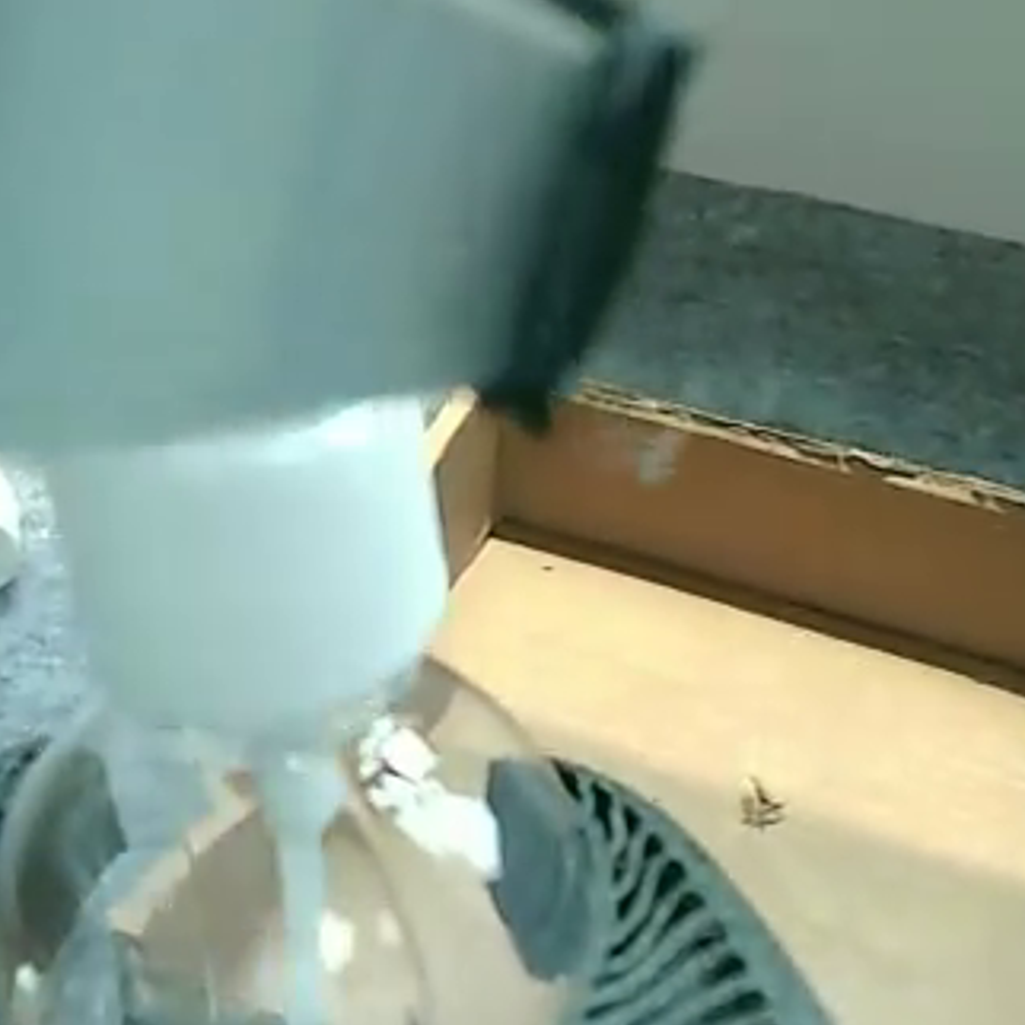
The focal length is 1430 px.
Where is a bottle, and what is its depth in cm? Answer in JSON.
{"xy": [291, 886], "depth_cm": 9.0}
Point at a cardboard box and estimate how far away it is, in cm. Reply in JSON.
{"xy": [982, 689], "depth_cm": 29.4}
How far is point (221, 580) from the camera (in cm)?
7.6
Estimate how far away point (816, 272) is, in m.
0.417
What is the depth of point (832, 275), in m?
0.416
